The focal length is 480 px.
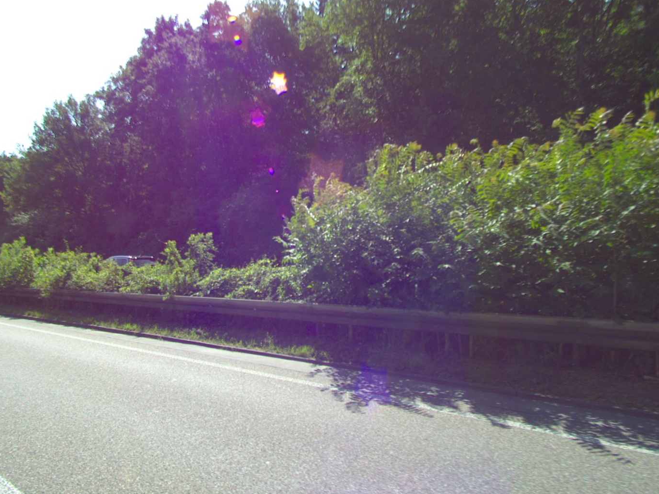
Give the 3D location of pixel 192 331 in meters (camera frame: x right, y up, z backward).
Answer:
(-2.85, -1.69, -9.69)

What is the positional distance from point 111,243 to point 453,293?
4518 cm

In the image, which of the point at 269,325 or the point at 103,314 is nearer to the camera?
the point at 269,325

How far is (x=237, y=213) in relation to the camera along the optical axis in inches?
1257

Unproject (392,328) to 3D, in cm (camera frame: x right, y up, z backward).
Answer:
(95, -121, -738)

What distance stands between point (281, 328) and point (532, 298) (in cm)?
470

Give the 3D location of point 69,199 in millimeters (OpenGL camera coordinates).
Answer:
(-24728, 4387, -43941)

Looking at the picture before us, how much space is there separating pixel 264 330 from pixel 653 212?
628cm

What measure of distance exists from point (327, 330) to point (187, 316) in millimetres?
3699

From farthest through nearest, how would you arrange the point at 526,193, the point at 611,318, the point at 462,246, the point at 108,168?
the point at 108,168, the point at 526,193, the point at 462,246, the point at 611,318

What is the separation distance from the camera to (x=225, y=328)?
9.73 meters

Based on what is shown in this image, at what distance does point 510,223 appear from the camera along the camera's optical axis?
6468mm

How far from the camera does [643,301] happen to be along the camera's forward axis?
18.2 ft

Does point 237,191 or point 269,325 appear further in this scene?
point 237,191

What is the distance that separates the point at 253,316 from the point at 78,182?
40456mm

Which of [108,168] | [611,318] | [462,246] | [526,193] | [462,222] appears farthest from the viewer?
[108,168]

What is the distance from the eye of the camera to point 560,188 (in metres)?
6.44

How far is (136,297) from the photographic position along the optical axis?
11.2m

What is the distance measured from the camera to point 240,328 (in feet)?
31.2

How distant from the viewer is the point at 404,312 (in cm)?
695

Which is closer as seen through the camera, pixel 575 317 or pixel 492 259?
pixel 575 317

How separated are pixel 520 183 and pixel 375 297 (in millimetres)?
2754

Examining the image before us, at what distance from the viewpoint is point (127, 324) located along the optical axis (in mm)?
11013
